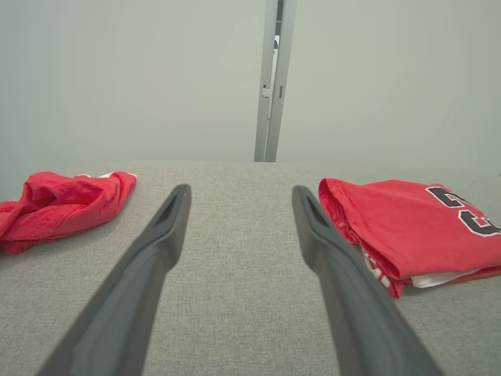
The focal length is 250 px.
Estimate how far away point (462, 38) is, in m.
0.753
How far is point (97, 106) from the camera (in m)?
0.792
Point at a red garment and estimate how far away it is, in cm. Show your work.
Position in the image: (65, 204)
Edges: (29, 177), (51, 239)
Apparent size = √((51 - 29)² + (239 - 177)²) = 66 px
Physical size ≈ 7.4 cm
Depth = focal length · physical size / apparent size = 250 · 7.4 / 66 = 28.0 cm
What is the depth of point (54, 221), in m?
0.276
